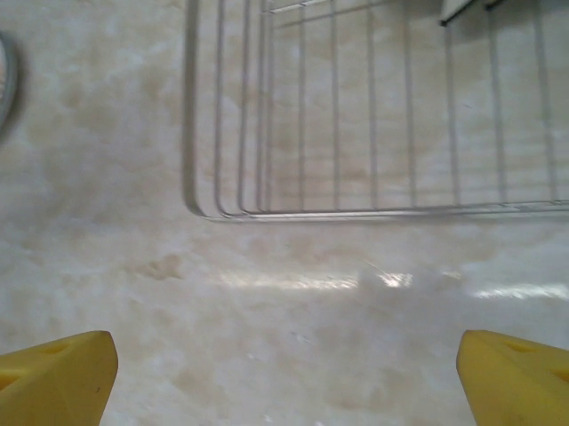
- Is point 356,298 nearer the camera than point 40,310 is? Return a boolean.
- True
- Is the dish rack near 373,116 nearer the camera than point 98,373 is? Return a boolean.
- False
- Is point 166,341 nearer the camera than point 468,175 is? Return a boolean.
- False
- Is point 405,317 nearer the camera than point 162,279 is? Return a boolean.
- True
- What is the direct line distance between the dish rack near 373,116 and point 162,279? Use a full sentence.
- The distance of the dish rack near 373,116 from point 162,279 is about 10 inches.
